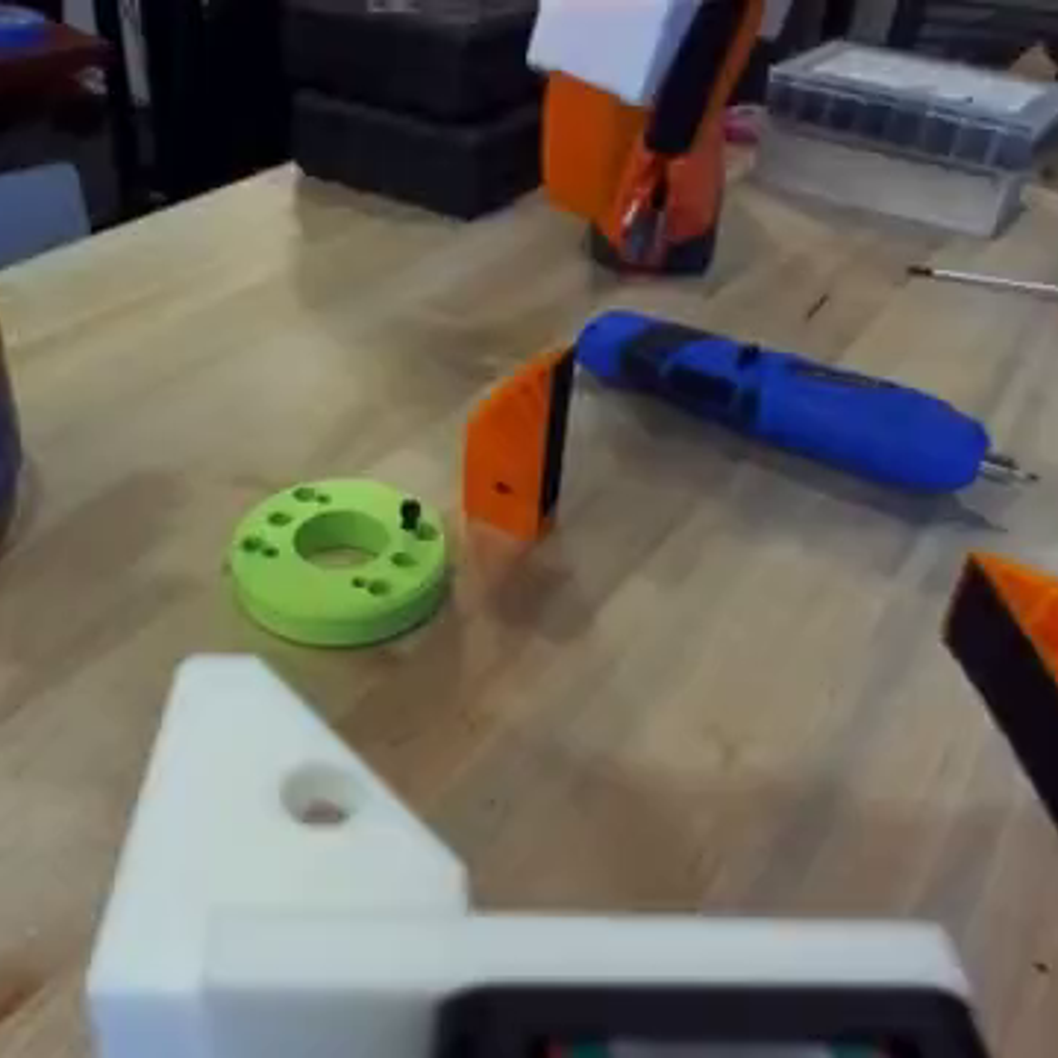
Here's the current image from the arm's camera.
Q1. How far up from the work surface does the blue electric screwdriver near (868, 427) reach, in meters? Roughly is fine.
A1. Its top is 0.04 meters up.

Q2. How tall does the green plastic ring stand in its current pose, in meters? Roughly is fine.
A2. It's 0.02 meters tall.

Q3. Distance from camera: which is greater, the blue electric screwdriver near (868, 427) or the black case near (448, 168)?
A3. That's the black case.

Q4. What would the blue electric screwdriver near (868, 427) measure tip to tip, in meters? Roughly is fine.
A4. Probably 0.23 meters.

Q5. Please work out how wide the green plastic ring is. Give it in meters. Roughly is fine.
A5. Approximately 0.08 meters.

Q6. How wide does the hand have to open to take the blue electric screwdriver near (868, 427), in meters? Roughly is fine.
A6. Something like 0.04 meters.

